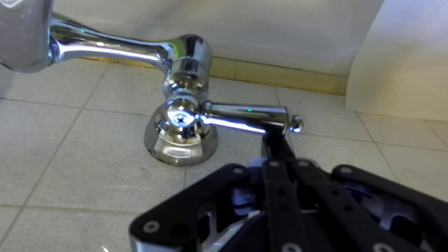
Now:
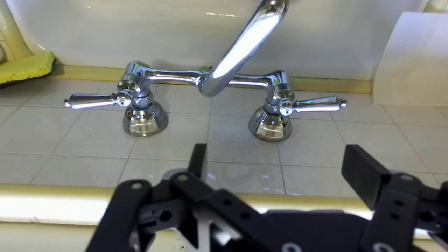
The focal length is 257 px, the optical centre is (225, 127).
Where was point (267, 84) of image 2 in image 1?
[159, 58]
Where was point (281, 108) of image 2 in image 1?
[170, 110]
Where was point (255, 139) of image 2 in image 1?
[148, 159]
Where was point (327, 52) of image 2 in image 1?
[287, 28]
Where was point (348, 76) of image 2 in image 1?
[314, 68]
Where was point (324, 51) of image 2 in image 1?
[284, 25]
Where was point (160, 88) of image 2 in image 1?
hidden
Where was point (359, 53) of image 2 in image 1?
[332, 34]
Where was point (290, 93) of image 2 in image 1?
[200, 82]
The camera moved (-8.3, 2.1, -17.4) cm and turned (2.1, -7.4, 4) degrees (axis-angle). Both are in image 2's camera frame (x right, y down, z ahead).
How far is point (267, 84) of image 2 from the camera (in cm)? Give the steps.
In image 1: (159, 58)
Lens distortion: small
Without the rotation = (159, 58) rotated by (-2.1, 7.4, -4) degrees = (190, 73)
Parallax in x = 190 - 267 = -77 px
Pixels from centre = 190 - 225 = -35 px
Depth = (focal length · move right - pixels from centre · move ahead) / parallax = (257 · (-8.3) - (-35) · (-17.4)) / (-77) = (-2133.1 - 609) / (-77) = -2742.1 / (-77) = 35.6 cm
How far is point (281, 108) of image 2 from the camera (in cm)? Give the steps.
In image 1: (170, 110)
Lens distortion: small
Without the rotation = (170, 110) rotated by (-2.1, 7.4, -4) degrees = (203, 122)
Parallax in x = 203 - 281 = -78 px
Pixels from centre = 203 - 225 = -22 px
Depth = (focal length · move right - pixels from centre · move ahead) / parallax = (257 · (-8.3) - (-22) · (-17.4)) / (-78) = (-2133.1 - 382.8) / (-78) = -2515.9 / (-78) = 32.3 cm
